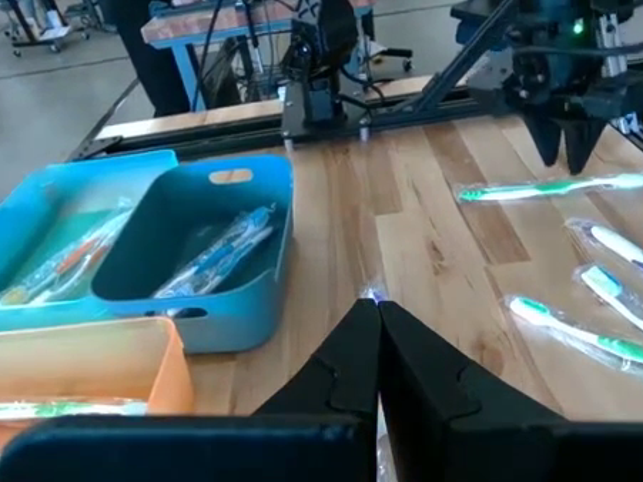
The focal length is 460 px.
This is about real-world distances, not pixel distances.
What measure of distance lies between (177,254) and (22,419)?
0.197 meters

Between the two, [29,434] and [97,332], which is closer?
[29,434]

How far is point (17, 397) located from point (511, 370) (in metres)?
0.386

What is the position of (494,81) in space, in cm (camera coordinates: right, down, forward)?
(15.0, -13.8, 39.7)

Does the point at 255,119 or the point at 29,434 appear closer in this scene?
the point at 29,434

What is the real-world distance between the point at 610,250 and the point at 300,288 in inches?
11.08

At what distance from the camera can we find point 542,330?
1.142 ft

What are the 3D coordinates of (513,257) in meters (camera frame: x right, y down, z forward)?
(0.176, 0.015, 0.416)

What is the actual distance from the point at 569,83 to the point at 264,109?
20.09 inches

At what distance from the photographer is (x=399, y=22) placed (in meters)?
3.847

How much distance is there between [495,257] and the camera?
0.420 m

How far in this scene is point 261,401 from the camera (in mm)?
342

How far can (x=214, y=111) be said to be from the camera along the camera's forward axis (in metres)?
0.830

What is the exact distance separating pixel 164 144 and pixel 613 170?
0.611 meters

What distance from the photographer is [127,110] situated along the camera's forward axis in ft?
11.418

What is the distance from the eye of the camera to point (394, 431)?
0.085 metres

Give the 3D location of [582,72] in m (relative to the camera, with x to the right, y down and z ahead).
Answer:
(0.220, -0.142, 0.382)

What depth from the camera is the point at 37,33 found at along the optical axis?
5.217m

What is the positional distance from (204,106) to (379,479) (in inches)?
64.69

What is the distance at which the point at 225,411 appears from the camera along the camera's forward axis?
1.117 ft

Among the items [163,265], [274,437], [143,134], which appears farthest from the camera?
[143,134]

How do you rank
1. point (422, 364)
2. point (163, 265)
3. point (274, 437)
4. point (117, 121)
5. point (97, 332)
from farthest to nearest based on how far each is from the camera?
point (117, 121) → point (163, 265) → point (97, 332) → point (422, 364) → point (274, 437)

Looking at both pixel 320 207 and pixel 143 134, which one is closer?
pixel 320 207
